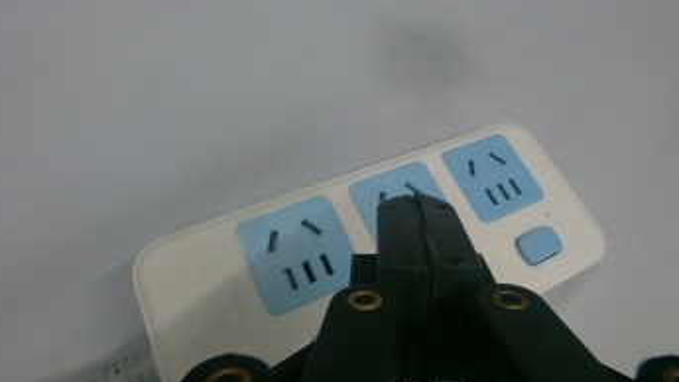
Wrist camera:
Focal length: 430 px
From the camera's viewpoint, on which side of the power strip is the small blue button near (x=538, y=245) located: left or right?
Right.
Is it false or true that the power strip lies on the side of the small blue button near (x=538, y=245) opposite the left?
False.
